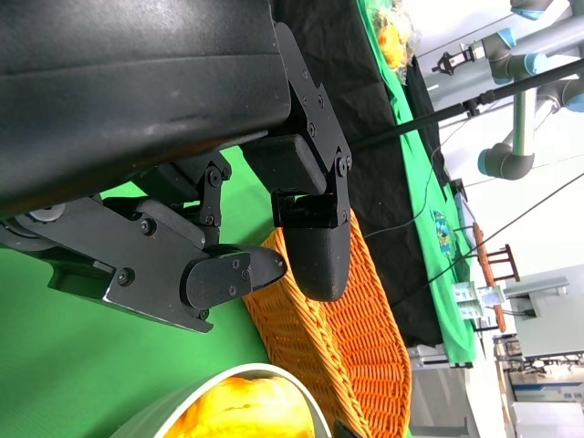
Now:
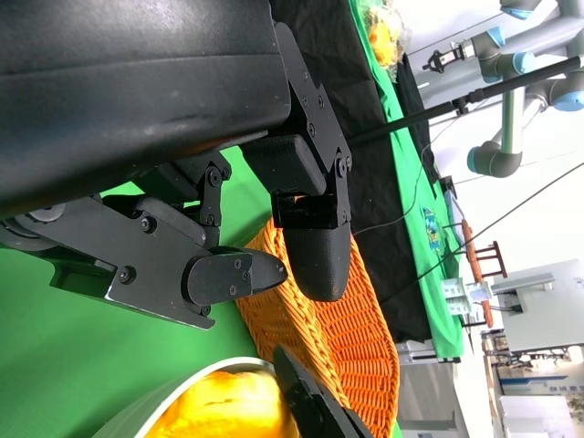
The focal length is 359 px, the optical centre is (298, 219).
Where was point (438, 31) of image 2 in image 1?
[447, 33]
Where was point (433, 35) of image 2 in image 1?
[443, 36]
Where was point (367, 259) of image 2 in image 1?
[377, 262]
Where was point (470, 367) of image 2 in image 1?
[482, 372]
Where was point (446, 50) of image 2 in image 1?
[456, 52]
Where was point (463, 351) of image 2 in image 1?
[475, 356]
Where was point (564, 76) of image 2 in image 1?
[577, 76]
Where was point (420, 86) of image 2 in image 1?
[429, 88]
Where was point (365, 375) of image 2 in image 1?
[376, 380]
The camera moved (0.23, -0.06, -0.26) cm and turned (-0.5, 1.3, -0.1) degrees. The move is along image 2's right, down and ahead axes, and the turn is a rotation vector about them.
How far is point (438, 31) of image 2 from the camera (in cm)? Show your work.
In image 1: (447, 33)
Lens distortion: small
With the camera's turn undone = (447, 33) rotated by (0.5, -1.3, 0.1) degrees = (439, 31)
Disparity in x = 439 - 438 = 1 px, too small to triangulate
Estimated depth ≈ 137.5 cm
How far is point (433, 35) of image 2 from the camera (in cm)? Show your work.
In image 1: (443, 36)
Lens distortion: small
With the camera's turn undone = (443, 36) rotated by (0.5, -1.3, 0.1) degrees = (435, 34)
Disparity in x = 435 - 433 = 2 px, too small to triangulate
Estimated depth ≈ 138.3 cm
